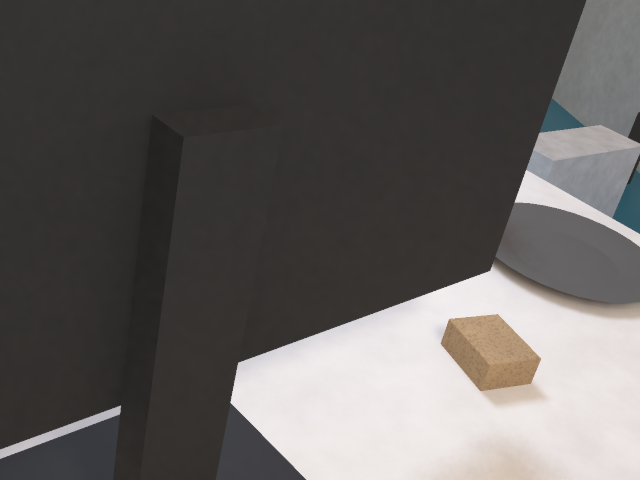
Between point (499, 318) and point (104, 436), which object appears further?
point (499, 318)

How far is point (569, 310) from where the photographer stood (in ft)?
2.79

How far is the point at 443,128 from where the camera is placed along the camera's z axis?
508 millimetres

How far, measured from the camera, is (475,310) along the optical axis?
812mm

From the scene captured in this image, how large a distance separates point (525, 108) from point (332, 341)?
0.27 meters

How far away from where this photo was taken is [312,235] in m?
0.47

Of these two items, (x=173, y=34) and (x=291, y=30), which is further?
(x=291, y=30)

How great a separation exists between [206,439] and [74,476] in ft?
0.38

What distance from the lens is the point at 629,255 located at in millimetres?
975

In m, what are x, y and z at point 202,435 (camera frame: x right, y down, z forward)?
(-0.066, 0.109, 0.450)

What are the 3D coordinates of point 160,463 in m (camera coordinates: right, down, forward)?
(-0.087, 0.121, 0.436)

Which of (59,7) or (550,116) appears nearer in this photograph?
(59,7)

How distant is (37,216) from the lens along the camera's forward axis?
0.34 m

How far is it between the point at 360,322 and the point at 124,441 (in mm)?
348

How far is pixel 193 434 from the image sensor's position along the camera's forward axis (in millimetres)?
443

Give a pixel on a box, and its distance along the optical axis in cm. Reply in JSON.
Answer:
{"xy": [490, 352], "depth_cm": 69.6}

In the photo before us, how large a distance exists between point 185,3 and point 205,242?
10.8cm

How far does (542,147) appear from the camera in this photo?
258.1 centimetres
